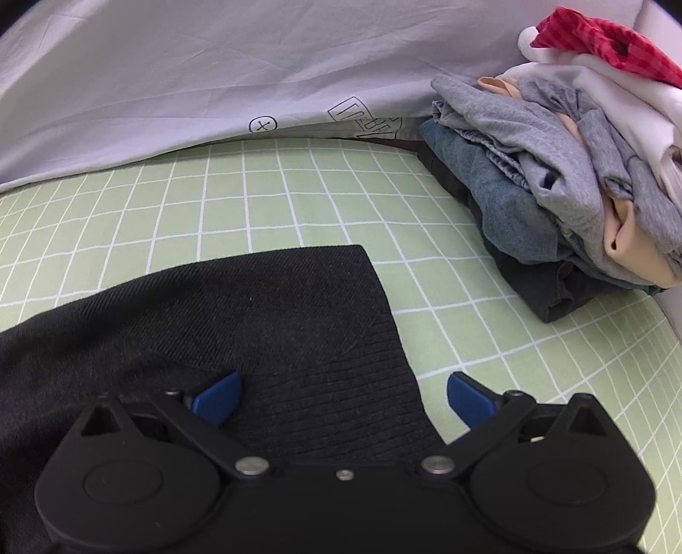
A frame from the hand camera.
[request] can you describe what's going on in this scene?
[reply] a gripper with blue-tipped fingers is held over a black piece of fabric lying on a green surface with white lines. there's a pile of folded clothes off to one side, and a pale grey cloth with some printing on it hangs along the back.
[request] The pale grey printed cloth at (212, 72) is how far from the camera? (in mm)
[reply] Looks like 255 millimetres.
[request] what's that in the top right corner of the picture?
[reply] it's a messy stack of folded clothes or fabric.
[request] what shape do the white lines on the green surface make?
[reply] they cross to form a grid of squares or rectangles.
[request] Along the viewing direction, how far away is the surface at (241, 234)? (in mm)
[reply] About 228 millimetres from the camera.
